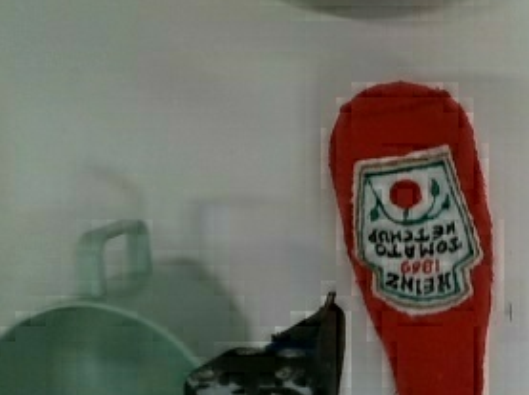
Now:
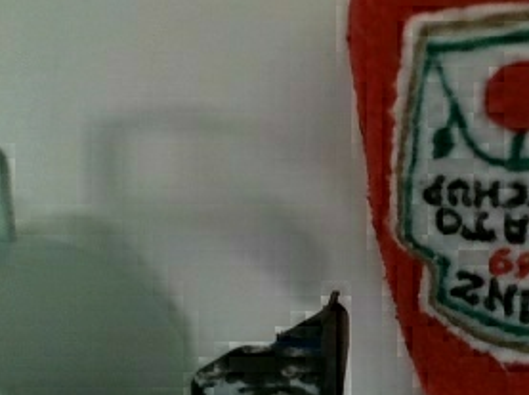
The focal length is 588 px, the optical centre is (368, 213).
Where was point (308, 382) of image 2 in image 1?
on the gripper
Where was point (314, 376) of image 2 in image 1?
on the gripper
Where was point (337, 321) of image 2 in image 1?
on the gripper
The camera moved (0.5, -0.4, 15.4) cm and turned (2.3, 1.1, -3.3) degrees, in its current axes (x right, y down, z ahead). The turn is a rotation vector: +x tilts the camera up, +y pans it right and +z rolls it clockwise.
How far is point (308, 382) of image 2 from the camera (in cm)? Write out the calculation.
Same point in image 1: it moves with the camera, so can't triangulate
Estimated depth ≈ 11.1 cm
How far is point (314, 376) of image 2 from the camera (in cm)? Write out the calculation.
Same point in image 1: it moves with the camera, so can't triangulate
Estimated depth ≈ 11.3 cm
